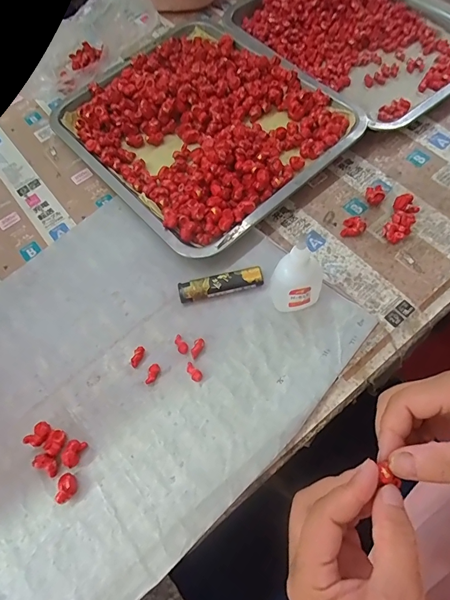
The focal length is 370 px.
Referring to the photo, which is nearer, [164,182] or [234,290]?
[234,290]

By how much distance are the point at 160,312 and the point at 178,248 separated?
64 mm

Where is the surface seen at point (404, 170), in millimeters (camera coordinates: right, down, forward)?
(193, -139, 402)

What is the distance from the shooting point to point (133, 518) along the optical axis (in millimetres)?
282

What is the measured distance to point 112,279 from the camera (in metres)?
0.377

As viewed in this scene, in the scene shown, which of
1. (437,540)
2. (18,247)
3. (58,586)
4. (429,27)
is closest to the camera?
(58,586)

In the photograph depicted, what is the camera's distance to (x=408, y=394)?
24.8 cm

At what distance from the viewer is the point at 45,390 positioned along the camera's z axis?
33.1 cm

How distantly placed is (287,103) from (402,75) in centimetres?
15.3

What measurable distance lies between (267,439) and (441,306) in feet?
0.656

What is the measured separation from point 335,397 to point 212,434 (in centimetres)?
10.7

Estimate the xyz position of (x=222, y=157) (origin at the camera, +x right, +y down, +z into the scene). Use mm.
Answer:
(-2, -146, 382)

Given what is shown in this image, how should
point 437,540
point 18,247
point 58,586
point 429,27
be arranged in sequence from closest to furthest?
point 58,586
point 437,540
point 18,247
point 429,27

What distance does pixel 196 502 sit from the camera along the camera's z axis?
28.3cm

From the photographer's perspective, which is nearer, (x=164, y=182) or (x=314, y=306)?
(x=314, y=306)

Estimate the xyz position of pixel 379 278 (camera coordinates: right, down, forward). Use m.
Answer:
(0.145, -0.020, 0.352)

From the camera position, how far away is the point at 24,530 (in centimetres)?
28.3

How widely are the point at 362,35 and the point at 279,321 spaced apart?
398 millimetres

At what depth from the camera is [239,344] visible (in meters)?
0.335

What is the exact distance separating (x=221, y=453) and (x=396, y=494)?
0.420 feet

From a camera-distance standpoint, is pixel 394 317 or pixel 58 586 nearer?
pixel 58 586

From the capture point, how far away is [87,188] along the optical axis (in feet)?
1.425

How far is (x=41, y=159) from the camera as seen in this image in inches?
18.00
